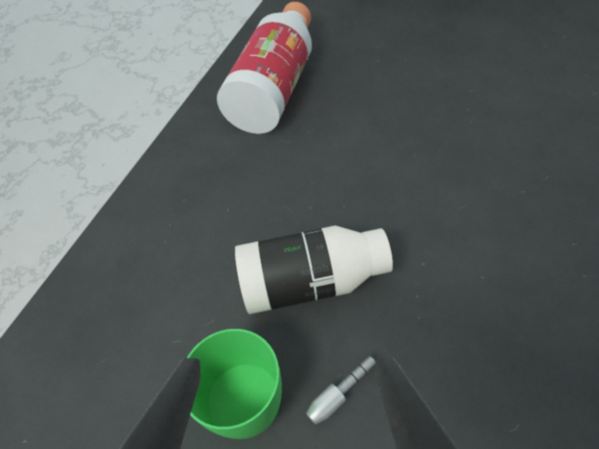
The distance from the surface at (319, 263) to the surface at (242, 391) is 0.093 metres.
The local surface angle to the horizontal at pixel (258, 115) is 90°.
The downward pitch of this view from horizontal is 53°.
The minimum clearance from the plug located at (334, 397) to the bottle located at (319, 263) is 0.042 metres.
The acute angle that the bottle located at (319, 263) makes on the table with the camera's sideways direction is 11°.
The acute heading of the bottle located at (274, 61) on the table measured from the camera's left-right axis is 73°.
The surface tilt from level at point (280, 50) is 34°.
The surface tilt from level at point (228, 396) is 0°.
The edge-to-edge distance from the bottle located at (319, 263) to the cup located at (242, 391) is 0.023 metres.
